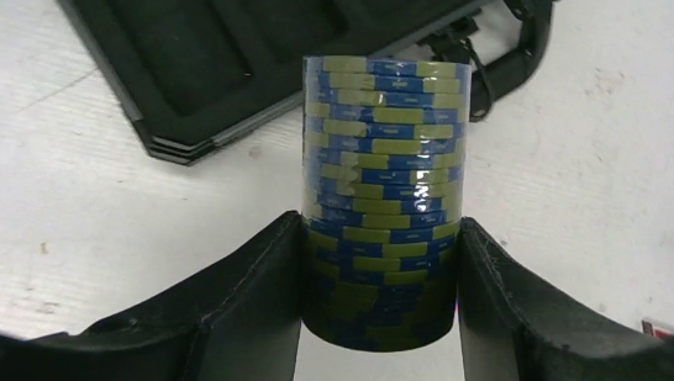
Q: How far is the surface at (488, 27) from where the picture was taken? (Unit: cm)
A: Around 32.7 centimeters.
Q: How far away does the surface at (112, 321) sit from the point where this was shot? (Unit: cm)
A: Around 8.3 centimeters.
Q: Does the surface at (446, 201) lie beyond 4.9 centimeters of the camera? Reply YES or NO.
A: YES.
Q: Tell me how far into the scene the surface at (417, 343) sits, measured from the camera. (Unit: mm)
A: Around 123 millimeters.
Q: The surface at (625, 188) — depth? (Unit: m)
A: Around 0.363 meters.
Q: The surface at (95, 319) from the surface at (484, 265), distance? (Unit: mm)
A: Around 247 millimeters.
